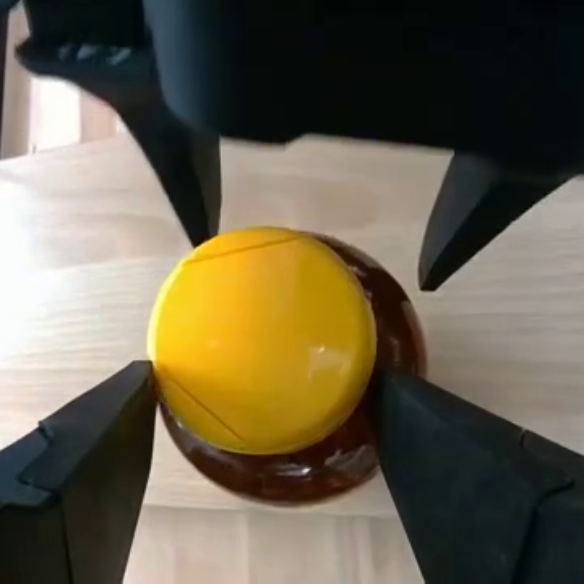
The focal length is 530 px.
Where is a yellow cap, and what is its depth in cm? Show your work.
Position in the image: (261, 326)
Endpoints: (148, 340), (375, 340)
Span in the image = 375 − 148 = 227 px
Real span ≈ 4.3 cm
Depth = focal length × real span ÷ span in the image = 530 × 4.3 ÷ 227 = 10.0 cm
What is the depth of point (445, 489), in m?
0.077
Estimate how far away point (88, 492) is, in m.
0.066
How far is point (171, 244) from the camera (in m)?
0.266
